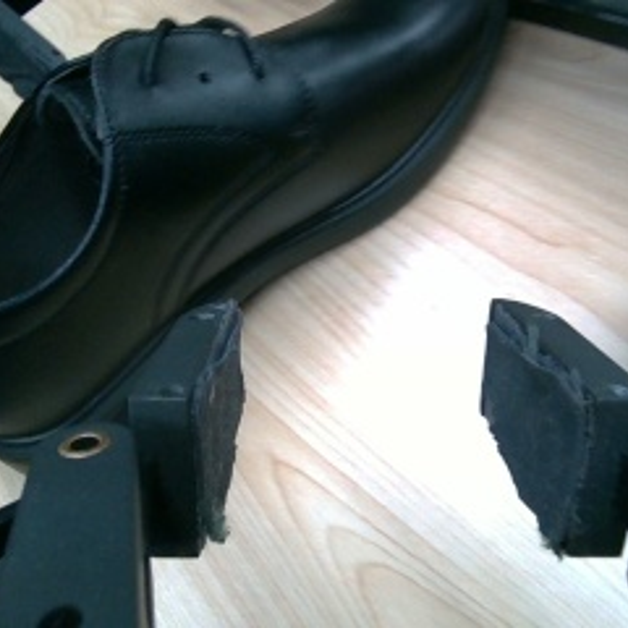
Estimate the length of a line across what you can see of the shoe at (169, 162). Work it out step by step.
Real size ≈ 9.5 cm
Opposite edges: (93, 56), (257, 286)
Size in the image = sqrt((257 - 93)^2 + (286 - 56)^2) = 282 px
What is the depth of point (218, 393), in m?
0.08
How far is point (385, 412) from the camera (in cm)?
19.7
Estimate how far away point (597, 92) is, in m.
0.24
